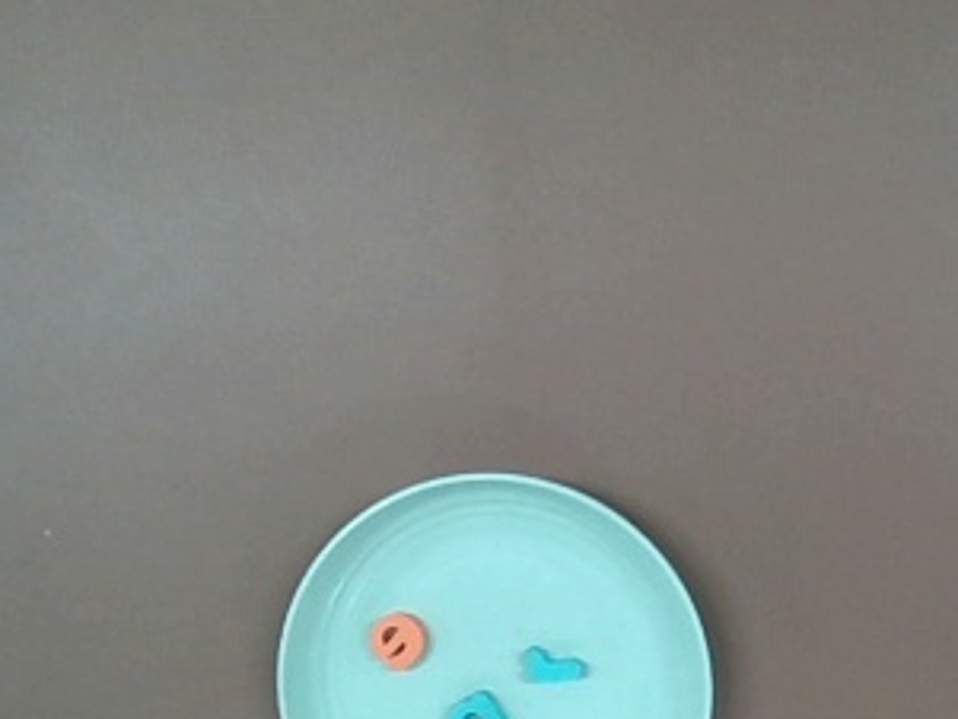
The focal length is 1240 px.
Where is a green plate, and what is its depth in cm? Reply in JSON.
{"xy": [514, 564], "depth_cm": 57.0}
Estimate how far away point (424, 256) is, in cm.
56.1
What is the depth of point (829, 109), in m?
0.546
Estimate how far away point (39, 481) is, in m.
0.582
